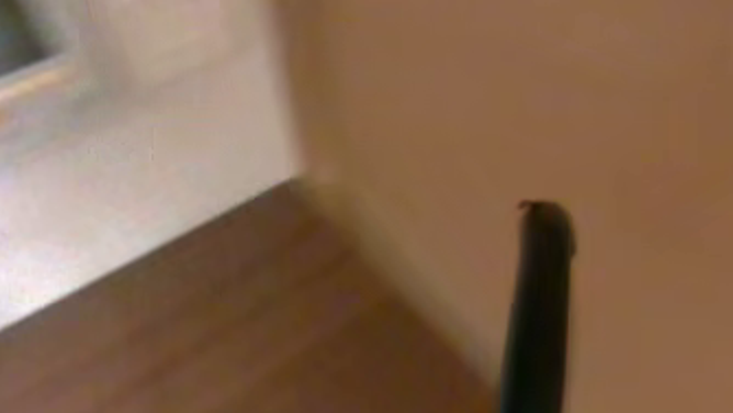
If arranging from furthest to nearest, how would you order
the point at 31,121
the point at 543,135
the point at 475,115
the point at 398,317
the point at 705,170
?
1. the point at 398,317
2. the point at 31,121
3. the point at 475,115
4. the point at 543,135
5. the point at 705,170

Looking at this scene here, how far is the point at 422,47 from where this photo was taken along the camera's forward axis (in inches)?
15.65

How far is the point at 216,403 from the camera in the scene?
0.509 metres

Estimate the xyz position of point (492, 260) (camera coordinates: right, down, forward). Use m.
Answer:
(0.080, 0.033, 0.439)

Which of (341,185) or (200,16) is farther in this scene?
(341,185)

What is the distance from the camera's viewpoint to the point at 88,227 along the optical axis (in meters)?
0.550

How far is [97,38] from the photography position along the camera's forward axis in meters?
0.462

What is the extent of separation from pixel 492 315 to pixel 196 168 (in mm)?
256

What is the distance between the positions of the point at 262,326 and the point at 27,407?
0.526 ft

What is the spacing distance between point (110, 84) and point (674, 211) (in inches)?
13.99

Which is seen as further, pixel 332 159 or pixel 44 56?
pixel 332 159

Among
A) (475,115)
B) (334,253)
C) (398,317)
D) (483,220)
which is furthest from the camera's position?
(334,253)

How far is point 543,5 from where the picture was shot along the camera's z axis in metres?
0.305

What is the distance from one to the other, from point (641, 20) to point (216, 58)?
331 millimetres

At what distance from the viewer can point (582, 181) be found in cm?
33.4

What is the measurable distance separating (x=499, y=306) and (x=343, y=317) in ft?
0.461

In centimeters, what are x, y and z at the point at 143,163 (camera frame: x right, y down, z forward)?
(-15.3, -2.8, 54.3)

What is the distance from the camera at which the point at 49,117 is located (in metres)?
0.475

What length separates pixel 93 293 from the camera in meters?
0.575

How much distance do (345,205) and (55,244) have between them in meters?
0.208

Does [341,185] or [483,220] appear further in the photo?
[341,185]

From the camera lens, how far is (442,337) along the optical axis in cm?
53.6

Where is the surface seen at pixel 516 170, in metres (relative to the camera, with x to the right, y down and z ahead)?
(0.081, -0.019, 0.377)
